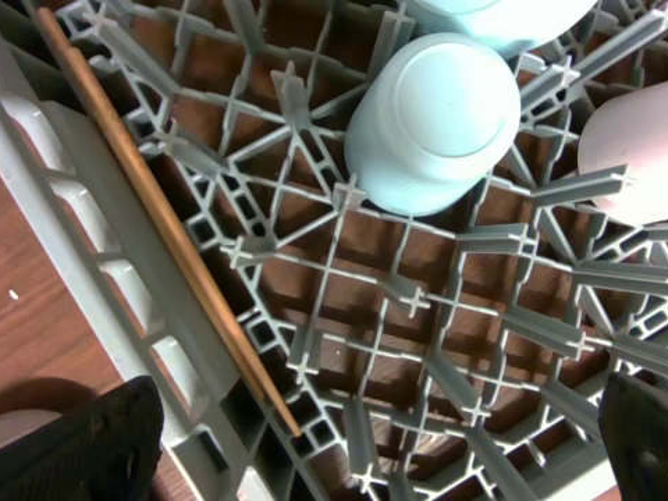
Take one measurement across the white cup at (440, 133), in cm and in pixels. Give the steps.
True size ≈ 5.6 cm
Endpoints: (380, 73), (483, 176)
Apparent size = sqrt((483 - 380)^2 + (176 - 73)^2) = 146 px
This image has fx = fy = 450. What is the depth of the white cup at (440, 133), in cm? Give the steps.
Depth = focal length * true size / apparent size = 450 * 5.6 / 146 = 17.3 cm
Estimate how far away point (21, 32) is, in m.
0.230
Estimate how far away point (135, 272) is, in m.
0.205
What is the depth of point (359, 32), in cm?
26.9
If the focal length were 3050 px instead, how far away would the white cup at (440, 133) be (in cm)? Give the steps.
Depth = focal length * true size / apparent size = 3050 * 5.6 / 146 = 117.0 cm
